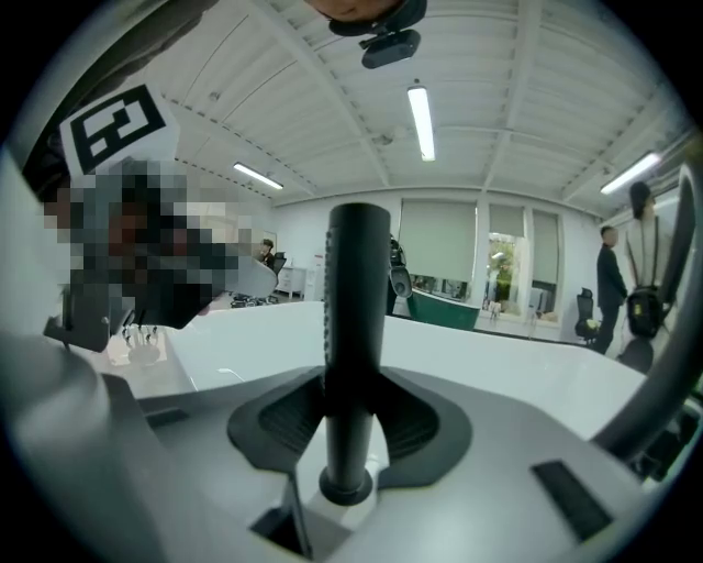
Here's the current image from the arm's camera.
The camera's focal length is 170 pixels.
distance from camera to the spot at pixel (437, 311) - 2.32 m
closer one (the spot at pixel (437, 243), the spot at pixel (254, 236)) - The spot at pixel (437, 243)
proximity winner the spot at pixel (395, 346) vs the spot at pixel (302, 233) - The spot at pixel (395, 346)
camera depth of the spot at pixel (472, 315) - 2.12 m
